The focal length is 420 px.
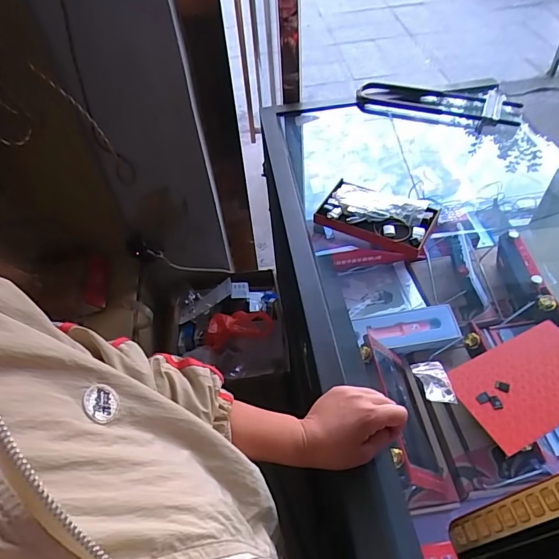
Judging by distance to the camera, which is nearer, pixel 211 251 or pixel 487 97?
pixel 487 97

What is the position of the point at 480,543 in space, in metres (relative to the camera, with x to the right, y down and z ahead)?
(0.180, 0.238, 0.380)

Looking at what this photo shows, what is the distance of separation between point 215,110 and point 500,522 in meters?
1.114

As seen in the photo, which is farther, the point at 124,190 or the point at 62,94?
the point at 124,190

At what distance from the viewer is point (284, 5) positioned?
146.9cm

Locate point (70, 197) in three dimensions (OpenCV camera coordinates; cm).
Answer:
(-47.2, -18.6, 95.6)

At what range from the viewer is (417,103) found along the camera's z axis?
931 mm

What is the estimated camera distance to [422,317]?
0.809 m

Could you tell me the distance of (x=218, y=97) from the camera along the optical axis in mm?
1113

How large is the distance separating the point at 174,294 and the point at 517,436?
101.3cm

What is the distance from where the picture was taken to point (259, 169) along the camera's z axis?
2291 mm

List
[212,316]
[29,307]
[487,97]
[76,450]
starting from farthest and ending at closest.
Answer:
1. [212,316]
2. [487,97]
3. [29,307]
4. [76,450]

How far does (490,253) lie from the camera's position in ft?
3.056

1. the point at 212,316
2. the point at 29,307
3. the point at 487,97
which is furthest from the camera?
the point at 212,316

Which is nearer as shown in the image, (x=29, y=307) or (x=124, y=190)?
(x=29, y=307)

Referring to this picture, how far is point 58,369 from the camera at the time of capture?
0.747ft

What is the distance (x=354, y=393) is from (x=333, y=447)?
0.064 m

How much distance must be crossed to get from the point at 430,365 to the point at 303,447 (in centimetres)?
19.9

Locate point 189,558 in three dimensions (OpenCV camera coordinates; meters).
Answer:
(-0.043, 0.134, 0.203)

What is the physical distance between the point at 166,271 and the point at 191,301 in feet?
0.442

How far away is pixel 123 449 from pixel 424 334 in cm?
66.1

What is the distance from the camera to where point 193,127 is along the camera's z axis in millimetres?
1026

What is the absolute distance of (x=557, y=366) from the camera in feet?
1.678
